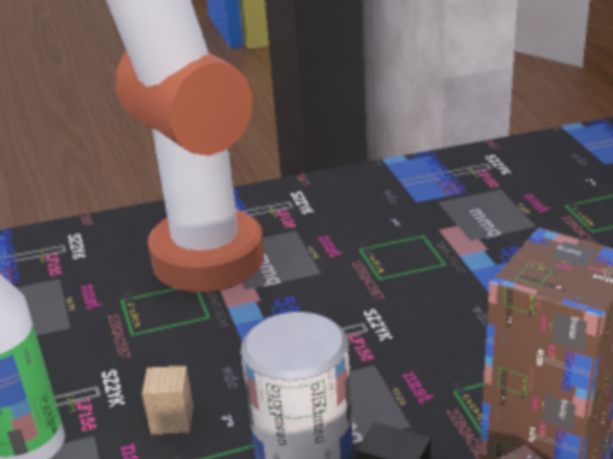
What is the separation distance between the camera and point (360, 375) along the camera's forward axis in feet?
2.711

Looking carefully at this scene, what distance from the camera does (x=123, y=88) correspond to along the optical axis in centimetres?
89.3

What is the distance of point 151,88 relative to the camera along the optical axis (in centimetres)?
85.9

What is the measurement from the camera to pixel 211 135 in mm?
873

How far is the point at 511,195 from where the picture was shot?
3.495 ft

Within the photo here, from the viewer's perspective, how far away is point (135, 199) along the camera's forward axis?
2.409 meters
